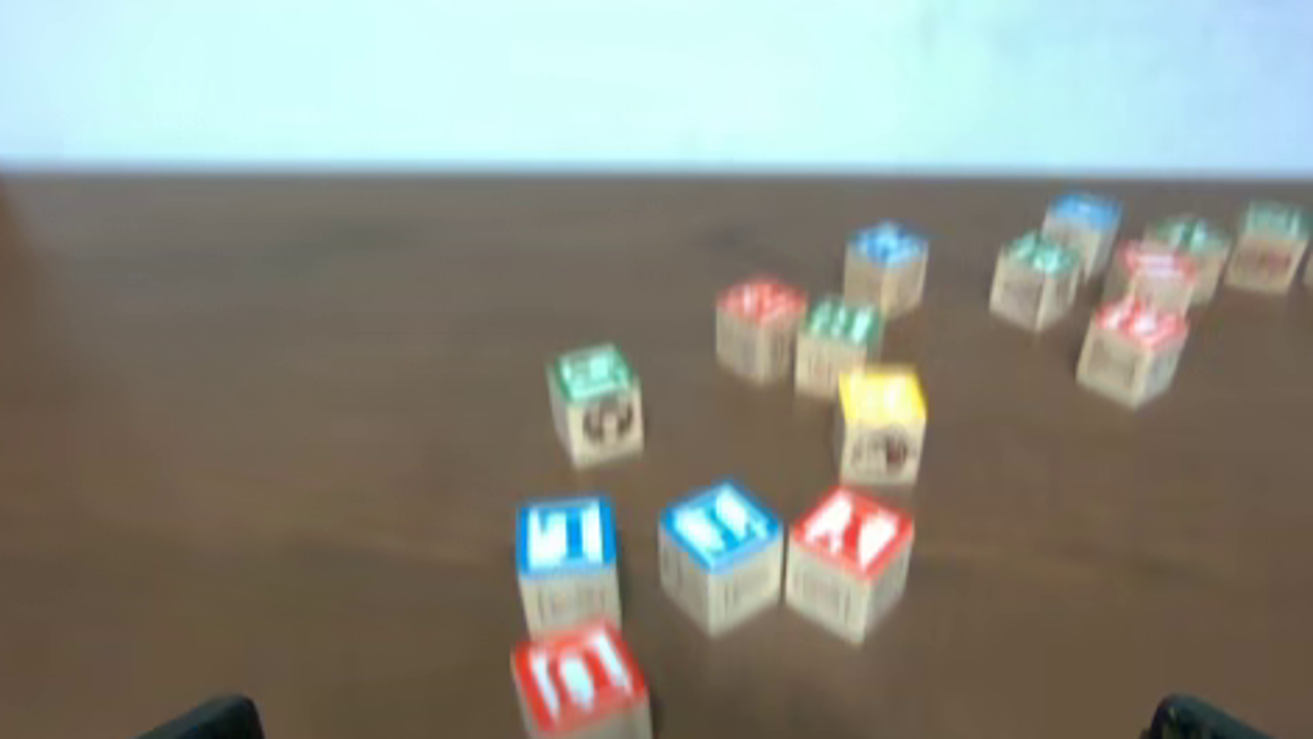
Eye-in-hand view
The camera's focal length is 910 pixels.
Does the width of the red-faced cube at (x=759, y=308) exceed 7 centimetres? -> no
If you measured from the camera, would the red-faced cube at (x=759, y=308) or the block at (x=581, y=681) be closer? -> The block is nearer the lens.
